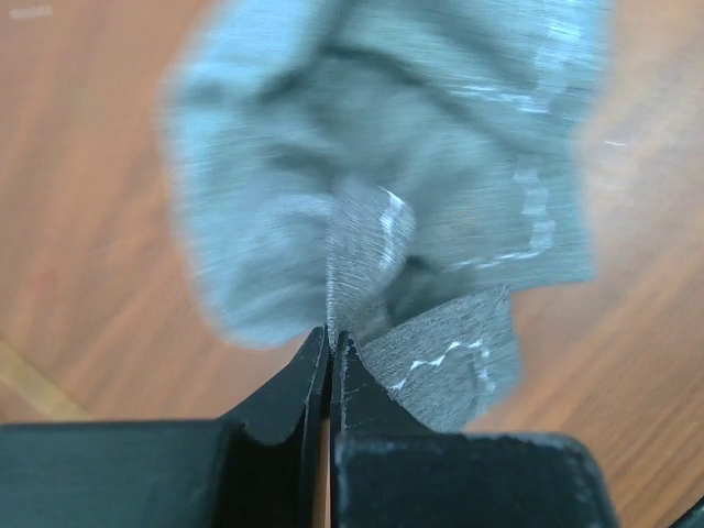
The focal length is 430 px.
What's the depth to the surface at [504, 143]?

228 mm.

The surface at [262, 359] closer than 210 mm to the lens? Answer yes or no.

No.

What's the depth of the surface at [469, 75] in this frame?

223 mm.

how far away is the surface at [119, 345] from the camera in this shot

296 mm.

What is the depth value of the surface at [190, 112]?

254 mm.

